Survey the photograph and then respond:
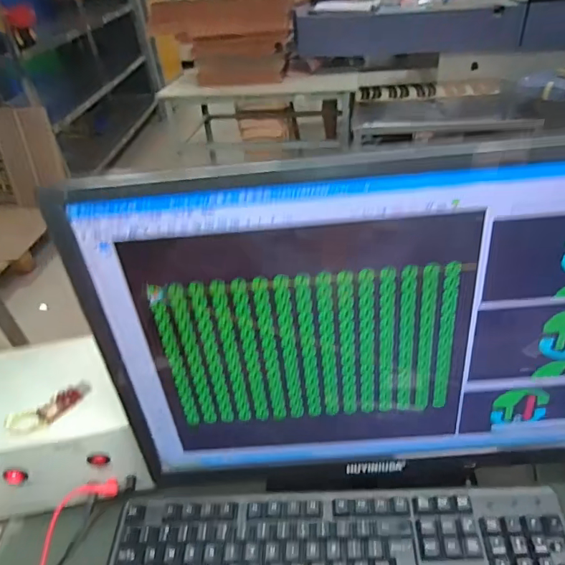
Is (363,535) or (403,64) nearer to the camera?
(363,535)

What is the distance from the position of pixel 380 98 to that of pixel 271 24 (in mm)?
536

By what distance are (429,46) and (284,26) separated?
25.59 inches

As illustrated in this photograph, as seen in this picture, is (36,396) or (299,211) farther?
(36,396)

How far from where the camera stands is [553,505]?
1.300 ft

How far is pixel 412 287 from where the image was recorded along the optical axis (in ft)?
1.097

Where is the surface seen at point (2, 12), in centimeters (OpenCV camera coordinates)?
(-117.3, -111.1, 217.6)

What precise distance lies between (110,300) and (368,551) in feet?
1.023

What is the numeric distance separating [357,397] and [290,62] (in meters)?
2.085

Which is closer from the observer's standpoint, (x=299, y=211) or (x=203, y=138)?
(x=299, y=211)

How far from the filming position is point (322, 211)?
0.314m

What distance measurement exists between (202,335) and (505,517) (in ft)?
1.077

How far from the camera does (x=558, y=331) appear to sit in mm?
346

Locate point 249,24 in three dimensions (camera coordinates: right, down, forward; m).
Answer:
(-0.129, -1.040, 2.056)

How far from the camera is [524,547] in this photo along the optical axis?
0.368 meters

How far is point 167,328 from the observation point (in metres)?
0.360

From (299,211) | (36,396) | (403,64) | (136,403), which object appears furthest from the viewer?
(403,64)

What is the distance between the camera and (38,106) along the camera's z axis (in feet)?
7.818

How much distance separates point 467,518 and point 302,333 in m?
0.245

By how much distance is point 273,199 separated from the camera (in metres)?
0.313

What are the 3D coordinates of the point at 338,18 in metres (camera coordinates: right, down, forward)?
(0.253, -1.122, 2.141)

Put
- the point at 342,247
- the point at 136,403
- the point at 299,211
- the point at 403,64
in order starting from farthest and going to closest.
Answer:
the point at 403,64, the point at 342,247, the point at 136,403, the point at 299,211

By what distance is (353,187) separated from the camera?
1.006 ft
